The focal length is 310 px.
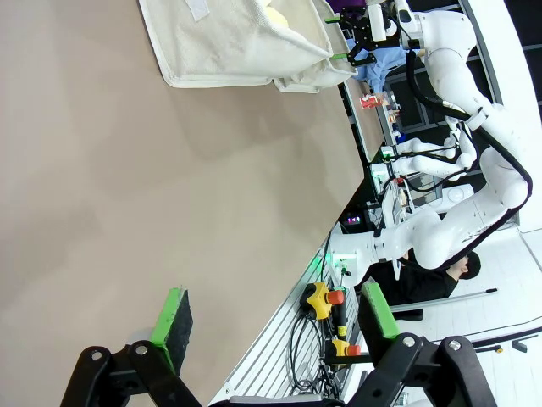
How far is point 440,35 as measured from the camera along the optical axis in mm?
500

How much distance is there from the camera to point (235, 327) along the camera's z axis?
0.34 meters

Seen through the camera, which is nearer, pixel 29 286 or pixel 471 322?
pixel 29 286

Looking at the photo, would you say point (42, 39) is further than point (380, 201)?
No

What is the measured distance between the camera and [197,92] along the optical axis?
1.181ft

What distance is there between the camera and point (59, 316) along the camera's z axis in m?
0.17

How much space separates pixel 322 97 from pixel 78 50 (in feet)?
2.40

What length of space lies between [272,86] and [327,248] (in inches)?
24.34

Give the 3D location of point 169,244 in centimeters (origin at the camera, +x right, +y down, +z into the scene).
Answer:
(-9.6, 3.5, 28.1)

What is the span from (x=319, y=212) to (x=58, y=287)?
526 mm

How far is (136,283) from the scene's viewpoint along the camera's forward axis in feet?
0.79

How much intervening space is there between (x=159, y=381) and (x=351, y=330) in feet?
3.78

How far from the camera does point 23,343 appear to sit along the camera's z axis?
0.14 meters

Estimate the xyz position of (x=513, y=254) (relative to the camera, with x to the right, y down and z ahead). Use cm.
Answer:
(326.4, 62.6, 317.5)

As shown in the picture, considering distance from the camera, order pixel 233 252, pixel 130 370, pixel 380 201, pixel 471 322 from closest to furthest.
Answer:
pixel 130 370 < pixel 233 252 < pixel 380 201 < pixel 471 322

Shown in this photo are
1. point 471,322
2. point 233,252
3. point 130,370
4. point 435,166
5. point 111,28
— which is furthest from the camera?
point 471,322

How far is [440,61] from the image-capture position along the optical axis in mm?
519

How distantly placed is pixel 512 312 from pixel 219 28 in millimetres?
3680

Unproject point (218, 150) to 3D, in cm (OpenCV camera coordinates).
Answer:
(-6.6, -7.2, 37.6)

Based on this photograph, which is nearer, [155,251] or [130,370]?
[130,370]

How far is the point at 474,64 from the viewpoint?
328.9 cm

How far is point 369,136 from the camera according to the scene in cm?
213.4

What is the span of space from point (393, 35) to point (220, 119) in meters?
0.42
